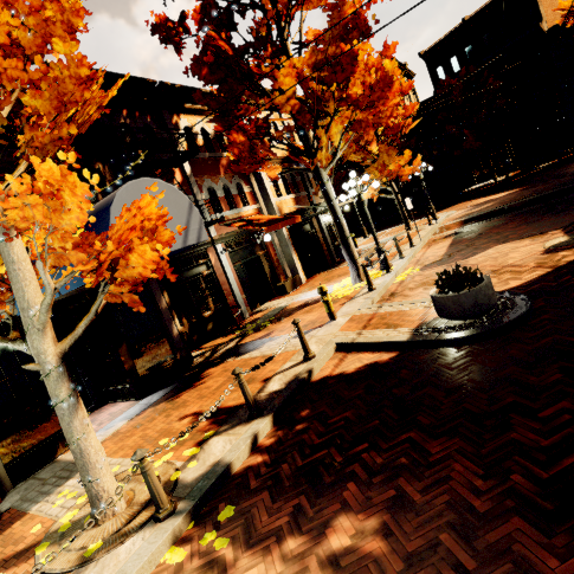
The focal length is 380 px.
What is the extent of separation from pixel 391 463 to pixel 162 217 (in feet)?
13.4

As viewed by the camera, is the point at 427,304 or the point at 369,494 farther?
the point at 427,304

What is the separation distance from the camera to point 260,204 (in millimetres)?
17514

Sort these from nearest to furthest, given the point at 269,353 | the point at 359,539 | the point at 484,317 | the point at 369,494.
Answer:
the point at 359,539, the point at 369,494, the point at 484,317, the point at 269,353

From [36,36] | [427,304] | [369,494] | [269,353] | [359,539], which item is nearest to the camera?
[359,539]

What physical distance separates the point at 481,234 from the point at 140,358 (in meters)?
12.5

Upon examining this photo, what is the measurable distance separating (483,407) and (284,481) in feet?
8.08

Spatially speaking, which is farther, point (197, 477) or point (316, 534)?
point (197, 477)

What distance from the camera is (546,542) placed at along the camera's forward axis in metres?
2.83

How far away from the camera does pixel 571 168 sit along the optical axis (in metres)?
23.9

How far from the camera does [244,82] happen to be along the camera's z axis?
11.3 metres

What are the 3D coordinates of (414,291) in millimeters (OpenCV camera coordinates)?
(3369, 109, 10236)

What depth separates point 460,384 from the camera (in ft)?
17.0

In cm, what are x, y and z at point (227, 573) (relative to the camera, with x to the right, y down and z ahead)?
(-55, 262, 353)

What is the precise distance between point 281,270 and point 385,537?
1489 centimetres

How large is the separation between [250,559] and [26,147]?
16.3 feet

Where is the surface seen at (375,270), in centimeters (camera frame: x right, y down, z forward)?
(334, -65, 1454)

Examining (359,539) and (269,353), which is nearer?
(359,539)

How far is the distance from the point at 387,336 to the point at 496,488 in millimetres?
4022

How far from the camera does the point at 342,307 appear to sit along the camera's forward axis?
428 inches

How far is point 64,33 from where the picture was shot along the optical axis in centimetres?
425

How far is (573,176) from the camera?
1988 centimetres

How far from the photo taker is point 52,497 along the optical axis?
5.92 m
